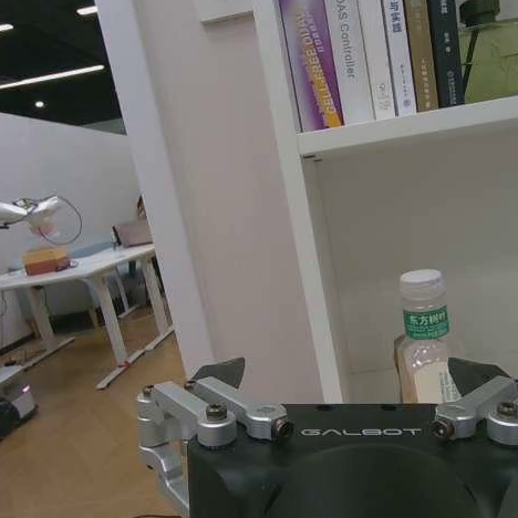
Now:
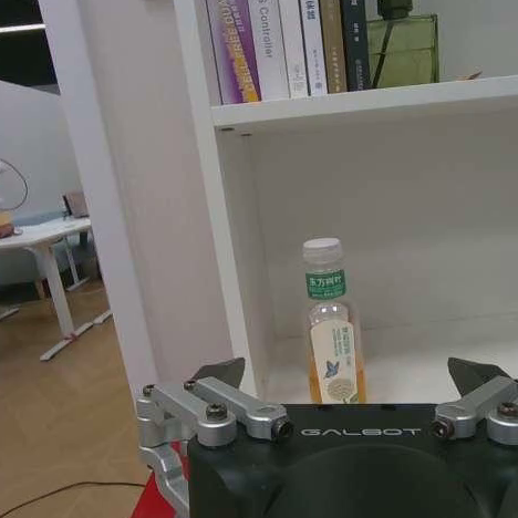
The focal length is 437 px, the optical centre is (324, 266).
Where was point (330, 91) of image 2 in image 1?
[419, 109]
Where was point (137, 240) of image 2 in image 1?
[204, 275]
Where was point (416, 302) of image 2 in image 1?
[503, 329]
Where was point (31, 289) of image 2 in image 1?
[85, 318]
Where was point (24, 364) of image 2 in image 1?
[82, 393]
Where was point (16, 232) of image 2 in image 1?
[71, 265]
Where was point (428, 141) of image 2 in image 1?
[511, 154]
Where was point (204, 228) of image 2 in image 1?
[272, 260]
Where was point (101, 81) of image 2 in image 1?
[165, 115]
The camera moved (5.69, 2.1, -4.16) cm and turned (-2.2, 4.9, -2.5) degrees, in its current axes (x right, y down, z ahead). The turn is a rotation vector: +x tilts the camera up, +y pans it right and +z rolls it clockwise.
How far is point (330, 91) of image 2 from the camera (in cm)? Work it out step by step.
Match in image 1: (419, 109)
Lens distortion: small
Without the rotation = (419, 109) rotated by (2.2, -4.9, 2.5) degrees = (389, 96)
Shift in x = 389 − 330 = 59 px
Pixels from centre = 389 − 324 = 65 px
Depth = (focal length × move right − pixels from centre × move ahead) / shift = (437 × 5.69 − 65 × (-4.16)) / 59 = (2486.53 − (-270.4)) / 59 = 2756.93 / 59 = 46.7 cm
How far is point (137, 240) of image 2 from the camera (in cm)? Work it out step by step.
Match in image 1: (204, 275)
Lens distortion: small
Without the rotation = (204, 275) rotated by (2.2, -4.9, 2.5) degrees = (163, 252)
Shift in x = 163 − 137 = 26 px
Pixels from centre = 163 − 324 = -161 px
Depth = (focal length × move right − pixels from centre × move ahead) / shift = (437 × 5.69 − (-161) × (-4.16)) / 26 = (2486.53 − 669.76) / 26 = 1816.77 / 26 = 69.9 cm
